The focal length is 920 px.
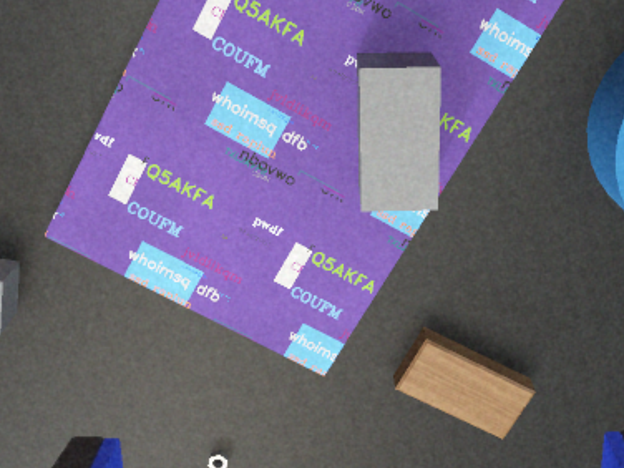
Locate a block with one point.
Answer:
(399, 130)

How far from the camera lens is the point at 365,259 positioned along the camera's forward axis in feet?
1.486

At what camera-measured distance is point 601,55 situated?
16.88 inches

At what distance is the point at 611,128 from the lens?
0.403m

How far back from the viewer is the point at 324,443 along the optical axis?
503 mm

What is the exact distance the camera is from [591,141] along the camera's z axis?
0.434m

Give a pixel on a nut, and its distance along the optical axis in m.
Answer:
(218,465), 0.506 m

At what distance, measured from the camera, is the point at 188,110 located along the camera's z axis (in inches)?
16.93

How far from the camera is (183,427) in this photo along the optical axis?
0.501 metres

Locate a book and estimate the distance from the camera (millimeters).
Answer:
(273, 93), 427 millimeters

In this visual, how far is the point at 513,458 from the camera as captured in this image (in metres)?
0.504
